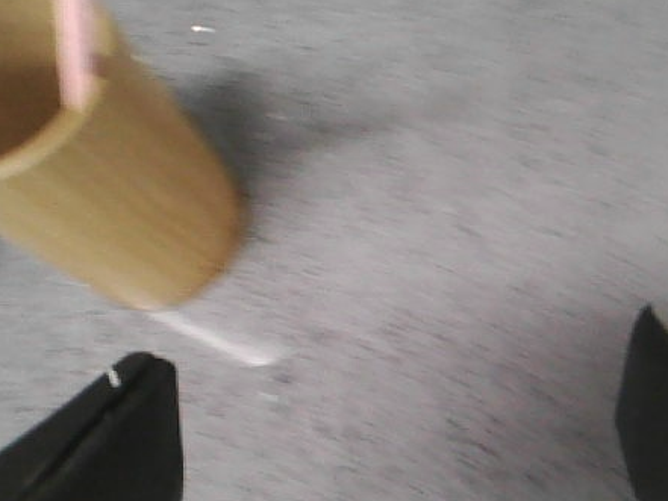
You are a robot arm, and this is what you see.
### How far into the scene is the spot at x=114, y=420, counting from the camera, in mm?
96 millimetres

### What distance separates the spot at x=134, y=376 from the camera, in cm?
10.6 centimetres

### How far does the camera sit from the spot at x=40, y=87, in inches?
11.6 inches

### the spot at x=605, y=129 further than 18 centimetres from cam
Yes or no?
yes

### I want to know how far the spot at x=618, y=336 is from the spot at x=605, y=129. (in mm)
95 millimetres

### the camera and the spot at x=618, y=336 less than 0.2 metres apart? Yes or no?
no

